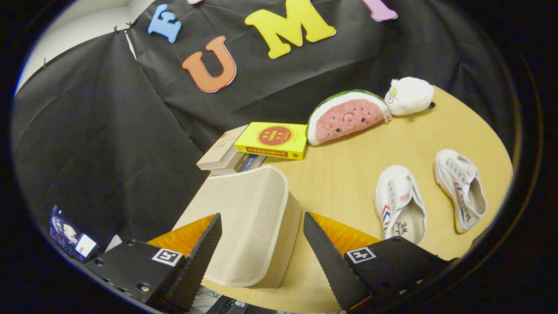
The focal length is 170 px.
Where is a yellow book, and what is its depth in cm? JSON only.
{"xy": [273, 140], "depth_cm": 63.6}
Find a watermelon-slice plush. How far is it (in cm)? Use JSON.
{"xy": [347, 117], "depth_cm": 50.7}
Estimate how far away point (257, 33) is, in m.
0.685
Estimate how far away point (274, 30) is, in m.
0.653
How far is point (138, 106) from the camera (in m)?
0.816
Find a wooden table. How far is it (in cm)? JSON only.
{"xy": [341, 178], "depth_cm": 41.4}
